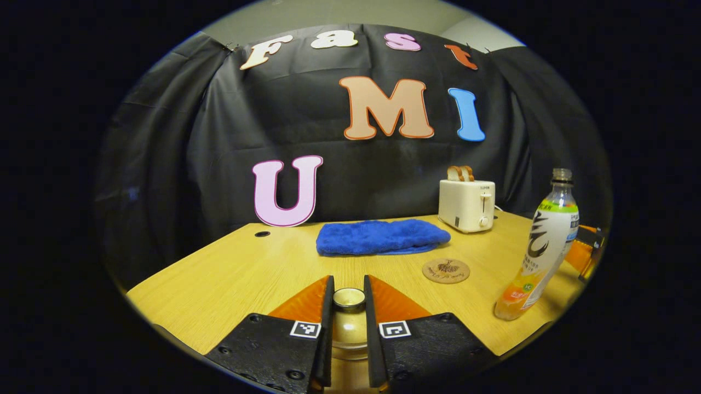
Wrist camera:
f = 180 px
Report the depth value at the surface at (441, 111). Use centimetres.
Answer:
Maybe 60.6 cm.
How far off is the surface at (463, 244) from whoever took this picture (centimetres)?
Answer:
Depth: 38.1 cm.
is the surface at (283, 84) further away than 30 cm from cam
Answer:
yes
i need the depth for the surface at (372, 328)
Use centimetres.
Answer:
The depth is 7.2 cm.
